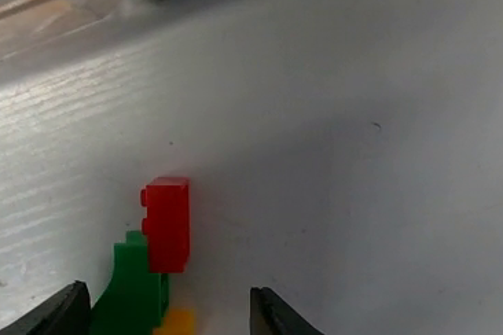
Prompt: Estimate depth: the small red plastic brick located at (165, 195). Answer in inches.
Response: About 5.7 in

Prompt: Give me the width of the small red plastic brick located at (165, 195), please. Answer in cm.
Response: About 1.3 cm

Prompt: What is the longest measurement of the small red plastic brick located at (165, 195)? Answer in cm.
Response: About 2.6 cm

